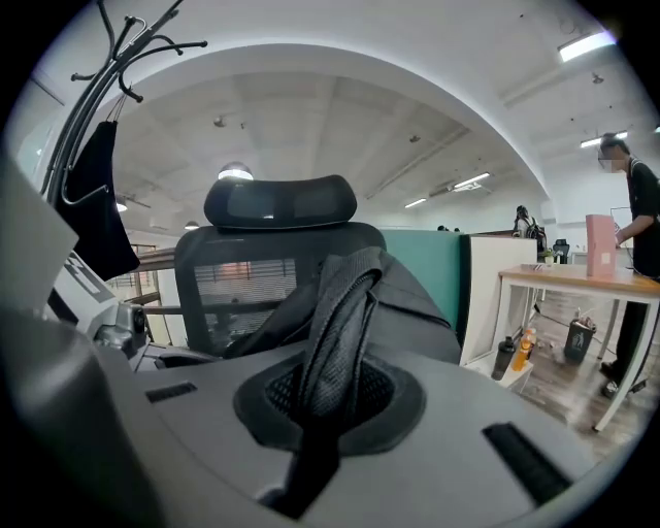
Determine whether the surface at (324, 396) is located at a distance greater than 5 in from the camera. no
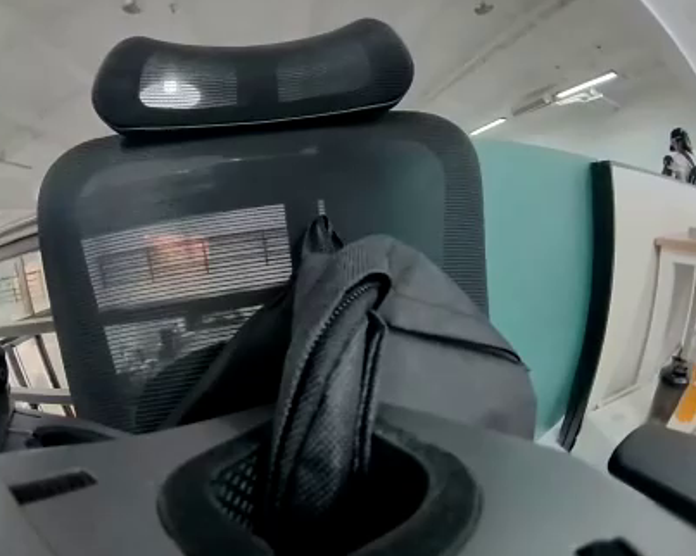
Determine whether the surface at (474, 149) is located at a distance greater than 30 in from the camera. no
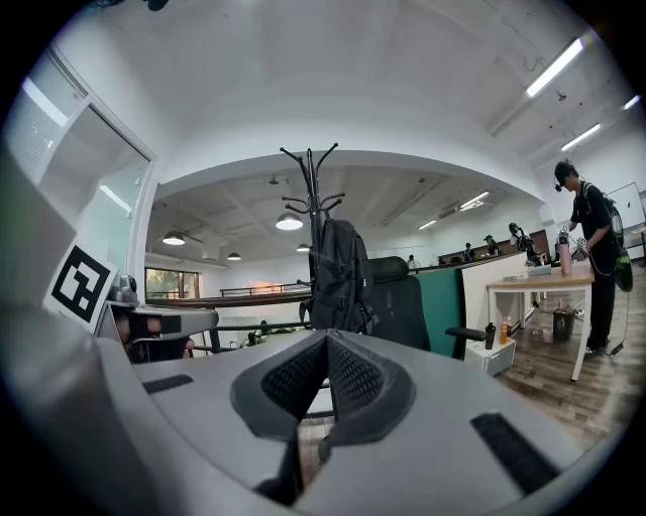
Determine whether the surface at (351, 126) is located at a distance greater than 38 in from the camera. yes
